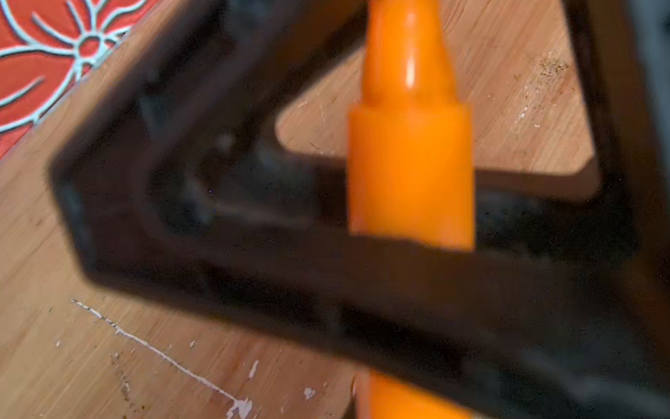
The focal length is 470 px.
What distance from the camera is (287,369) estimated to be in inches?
13.34

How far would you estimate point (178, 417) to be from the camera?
35.8 centimetres

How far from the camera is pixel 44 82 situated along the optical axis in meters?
0.560

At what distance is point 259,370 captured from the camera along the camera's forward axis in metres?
0.346

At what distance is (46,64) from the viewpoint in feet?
1.813

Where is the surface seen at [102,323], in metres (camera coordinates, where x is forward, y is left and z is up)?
(0.412, 0.162, -0.072)

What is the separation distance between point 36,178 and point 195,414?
283mm

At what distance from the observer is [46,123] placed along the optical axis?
0.539 m

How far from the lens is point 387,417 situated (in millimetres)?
67

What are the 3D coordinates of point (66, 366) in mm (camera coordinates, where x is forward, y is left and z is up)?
(409, 181, -98)

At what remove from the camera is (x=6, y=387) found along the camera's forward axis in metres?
0.423

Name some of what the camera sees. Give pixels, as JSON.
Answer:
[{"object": "orange pen", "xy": [412, 172]}]
